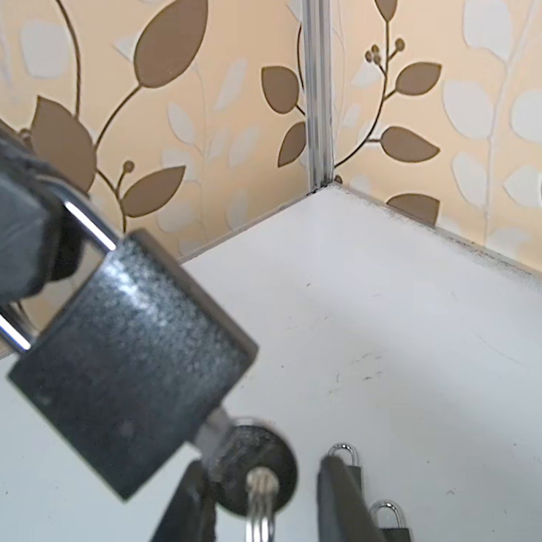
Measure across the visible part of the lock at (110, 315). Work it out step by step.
Physical size: about 3.0 cm
Endpoints: (26, 396), (173, 257)
Apparent size = sqrt((173 - 26)^2 + (396 - 257)^2) = 202 px
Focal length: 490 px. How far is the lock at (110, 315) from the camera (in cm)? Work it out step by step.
Depth = focal length * physical size / apparent size = 490 * 3.0 / 202 = 7.3 cm
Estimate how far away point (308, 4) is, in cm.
79.4
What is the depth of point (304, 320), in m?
0.60
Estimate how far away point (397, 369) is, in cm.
52.6
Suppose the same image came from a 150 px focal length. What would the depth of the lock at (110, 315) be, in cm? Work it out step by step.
Depth = focal length * physical size / apparent size = 150 * 3.0 / 202 = 2.2 cm
